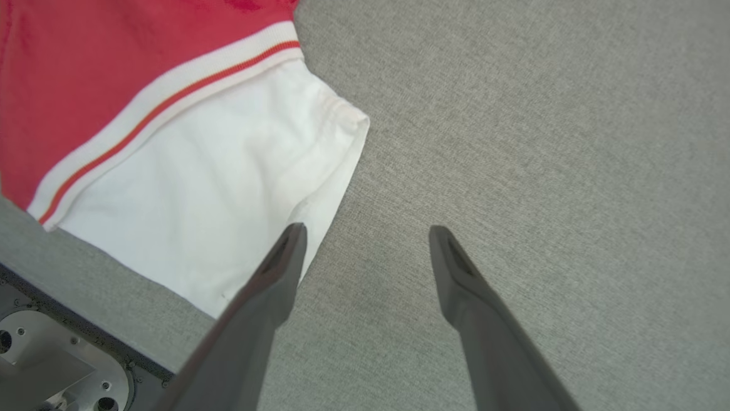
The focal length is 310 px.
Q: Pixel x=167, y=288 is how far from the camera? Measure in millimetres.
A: Its depth is about 162 mm.
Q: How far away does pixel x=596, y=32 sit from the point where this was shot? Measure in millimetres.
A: Around 181 mm.
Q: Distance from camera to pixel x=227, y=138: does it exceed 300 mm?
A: no
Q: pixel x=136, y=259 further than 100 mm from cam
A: yes
